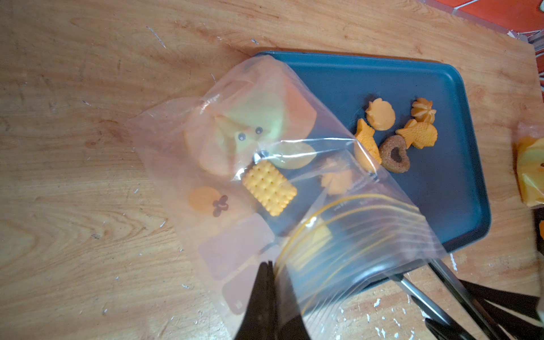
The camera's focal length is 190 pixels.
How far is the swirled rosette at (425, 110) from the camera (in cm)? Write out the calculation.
Real size ~ 3.7 cm
Edges: (412, 108), (435, 112)
Size in pixels = sqrt((435 - 412)**2 + (112 - 108)**2) = 23 px
Depth = focal length * real size / size in pixels = 190 * 3.7 / 23 = 30.6 cm
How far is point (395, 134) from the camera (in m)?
0.273
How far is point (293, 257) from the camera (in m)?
0.087
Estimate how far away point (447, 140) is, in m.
0.312
